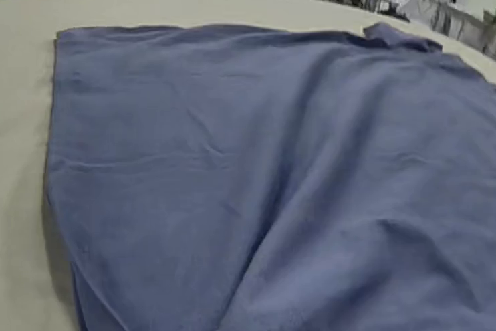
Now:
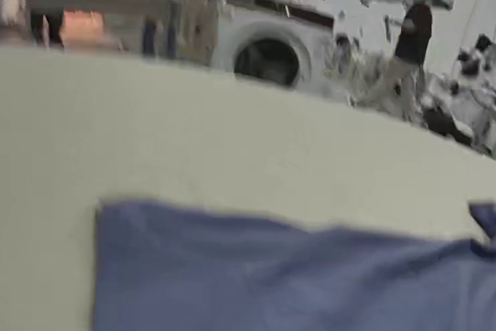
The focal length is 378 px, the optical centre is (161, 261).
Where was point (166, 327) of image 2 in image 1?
[100, 63]
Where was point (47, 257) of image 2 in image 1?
[27, 59]
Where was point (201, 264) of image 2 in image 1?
[123, 46]
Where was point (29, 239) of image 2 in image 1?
[15, 57]
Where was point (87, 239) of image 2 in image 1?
[52, 51]
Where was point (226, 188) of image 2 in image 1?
[145, 27]
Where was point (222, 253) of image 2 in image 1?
[137, 41]
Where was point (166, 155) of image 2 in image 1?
[103, 21]
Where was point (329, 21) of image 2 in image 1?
out of view
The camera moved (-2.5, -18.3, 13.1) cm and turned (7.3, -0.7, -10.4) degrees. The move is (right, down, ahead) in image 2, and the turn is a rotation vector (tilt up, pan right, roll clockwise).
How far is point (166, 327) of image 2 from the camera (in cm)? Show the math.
In image 1: (100, 63)
Lens distortion: too large to triangulate
Depth ≈ 20.5 cm
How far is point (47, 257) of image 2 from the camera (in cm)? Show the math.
In image 1: (27, 59)
Lens distortion: too large to triangulate
Depth ≈ 23.8 cm
